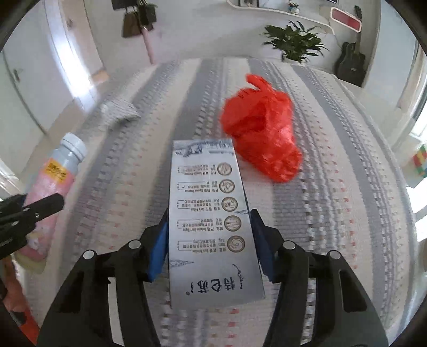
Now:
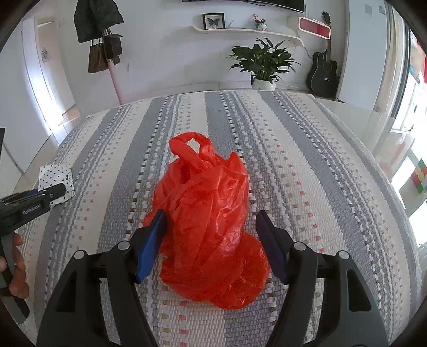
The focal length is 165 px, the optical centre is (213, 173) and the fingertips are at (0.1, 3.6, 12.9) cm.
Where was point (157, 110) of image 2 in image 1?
[208, 66]
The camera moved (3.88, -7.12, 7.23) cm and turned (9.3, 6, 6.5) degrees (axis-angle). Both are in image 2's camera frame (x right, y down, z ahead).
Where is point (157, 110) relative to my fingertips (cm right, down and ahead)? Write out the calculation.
Match in image 1: (208, 66)
Lens distortion: too large to triangulate
Depth by eye ≈ 30.4 cm
Right of the camera ≈ -11.3 cm
Down from the camera ≈ -12.7 cm
From the fingertips = (right, down, depth) - fingertips = (-11.3, -12.7, 30.4) - (0.1, 3.6, 12.9) = (-11.4, -16.3, 17.5) cm
Between the fingers? no
